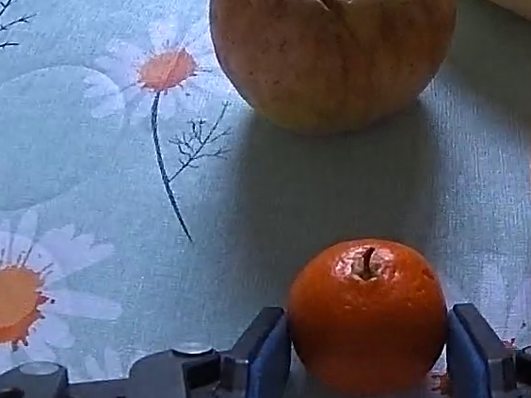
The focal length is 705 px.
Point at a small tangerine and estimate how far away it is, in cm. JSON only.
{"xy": [368, 313], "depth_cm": 13.9}
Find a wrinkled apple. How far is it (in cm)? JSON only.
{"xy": [332, 15], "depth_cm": 17.7}
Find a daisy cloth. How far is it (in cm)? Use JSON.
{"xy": [52, 171], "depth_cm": 21.1}
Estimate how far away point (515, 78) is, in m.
0.237
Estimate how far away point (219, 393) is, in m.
0.105
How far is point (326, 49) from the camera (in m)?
0.178
